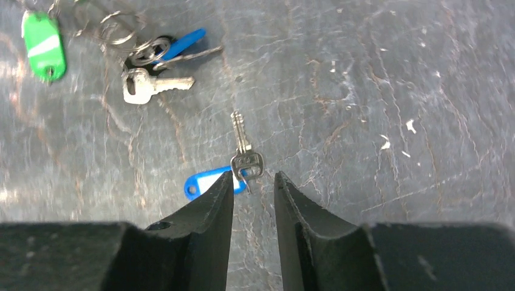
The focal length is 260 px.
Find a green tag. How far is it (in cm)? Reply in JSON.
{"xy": [40, 26], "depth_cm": 19.4}
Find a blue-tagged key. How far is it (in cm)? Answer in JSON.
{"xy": [201, 181], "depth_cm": 20.0}
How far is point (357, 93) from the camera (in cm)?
20.4
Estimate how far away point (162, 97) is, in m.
0.200
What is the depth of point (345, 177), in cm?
20.5
